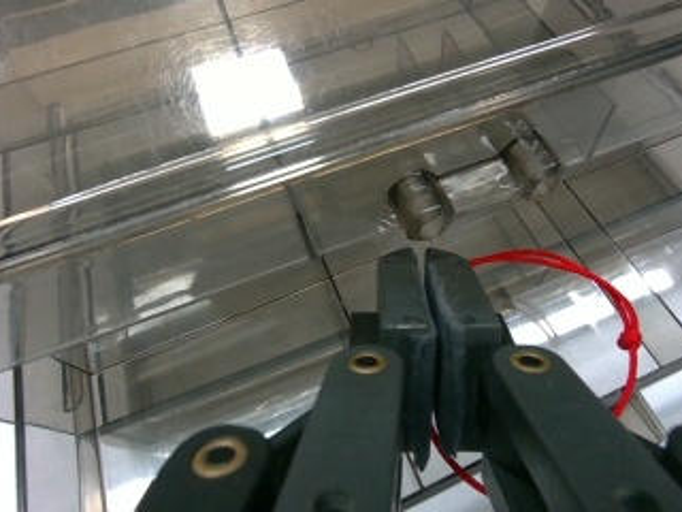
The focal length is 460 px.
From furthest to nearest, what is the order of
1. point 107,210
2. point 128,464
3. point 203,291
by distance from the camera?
point 128,464, point 203,291, point 107,210

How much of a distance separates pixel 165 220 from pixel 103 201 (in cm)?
1.1

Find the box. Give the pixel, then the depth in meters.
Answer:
[197,214], 0.080 meters

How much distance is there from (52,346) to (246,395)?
0.07m

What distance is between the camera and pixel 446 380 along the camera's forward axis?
0.08m

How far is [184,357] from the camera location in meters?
0.17

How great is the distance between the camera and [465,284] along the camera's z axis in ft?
0.29

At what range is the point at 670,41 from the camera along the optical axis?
85mm

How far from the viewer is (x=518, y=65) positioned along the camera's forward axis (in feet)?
0.28

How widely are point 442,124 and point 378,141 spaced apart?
1.2 centimetres

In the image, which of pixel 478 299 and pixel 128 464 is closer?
pixel 478 299

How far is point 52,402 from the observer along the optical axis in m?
0.12

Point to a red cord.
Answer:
[629,340]

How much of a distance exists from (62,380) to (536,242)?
0.16 m

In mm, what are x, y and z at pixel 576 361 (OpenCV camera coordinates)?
(84, 38, 158)

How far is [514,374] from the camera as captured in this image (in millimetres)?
65

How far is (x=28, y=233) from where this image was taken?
78 mm

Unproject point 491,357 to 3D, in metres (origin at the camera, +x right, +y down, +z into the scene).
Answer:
(0.023, 0.016, 0.070)

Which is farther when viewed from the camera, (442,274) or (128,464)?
(128,464)
